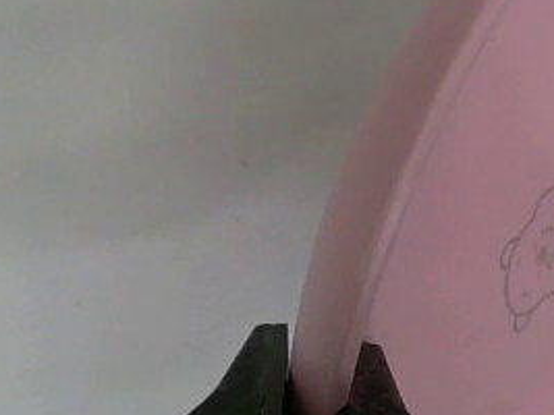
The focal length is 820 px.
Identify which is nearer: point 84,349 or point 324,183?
point 84,349

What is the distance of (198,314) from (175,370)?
25 millimetres

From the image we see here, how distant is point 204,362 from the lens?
0.347 metres

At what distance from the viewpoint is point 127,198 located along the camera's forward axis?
328 millimetres

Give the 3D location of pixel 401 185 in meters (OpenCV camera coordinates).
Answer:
(0.016, -0.003, 0.105)

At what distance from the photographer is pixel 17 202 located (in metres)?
0.313

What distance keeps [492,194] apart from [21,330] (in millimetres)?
216

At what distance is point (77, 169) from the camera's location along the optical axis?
1.051 feet

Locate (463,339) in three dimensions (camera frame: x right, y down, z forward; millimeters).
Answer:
(40, 28, 168)

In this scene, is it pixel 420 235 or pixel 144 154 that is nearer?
pixel 420 235

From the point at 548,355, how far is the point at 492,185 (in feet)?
0.189

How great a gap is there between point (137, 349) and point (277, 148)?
0.332ft

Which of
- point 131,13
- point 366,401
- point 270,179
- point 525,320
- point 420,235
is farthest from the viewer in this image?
point 270,179

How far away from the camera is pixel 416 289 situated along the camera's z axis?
153mm

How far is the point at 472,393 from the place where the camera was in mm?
175

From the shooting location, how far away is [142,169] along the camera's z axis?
0.329 meters

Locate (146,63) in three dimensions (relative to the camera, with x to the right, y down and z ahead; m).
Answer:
(-0.050, -0.055, 0.326)

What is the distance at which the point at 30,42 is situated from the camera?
0.310 m

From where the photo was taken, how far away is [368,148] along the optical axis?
11.4 centimetres

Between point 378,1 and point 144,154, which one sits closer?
point 144,154

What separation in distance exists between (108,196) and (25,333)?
0.061 metres

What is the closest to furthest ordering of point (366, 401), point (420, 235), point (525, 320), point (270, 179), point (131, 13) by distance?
point (366, 401), point (420, 235), point (525, 320), point (131, 13), point (270, 179)

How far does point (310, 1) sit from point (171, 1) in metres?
0.059
